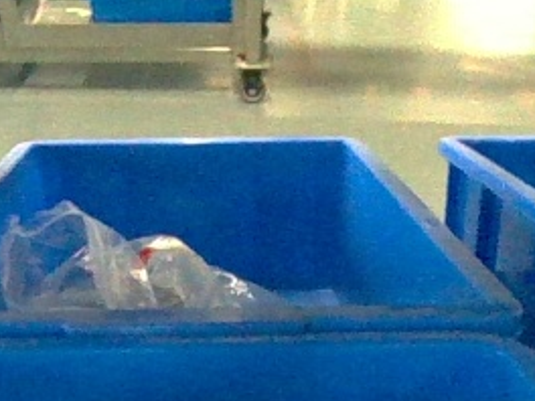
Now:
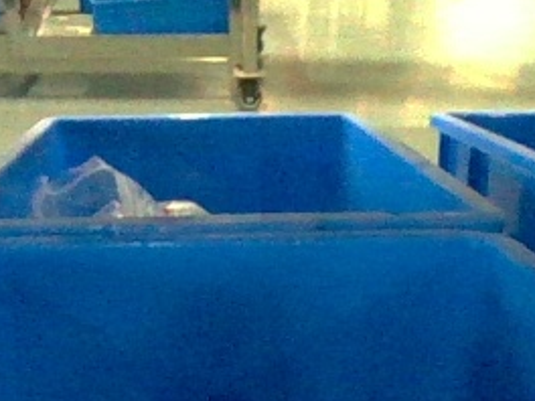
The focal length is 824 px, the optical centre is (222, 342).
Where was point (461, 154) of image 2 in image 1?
[471, 194]
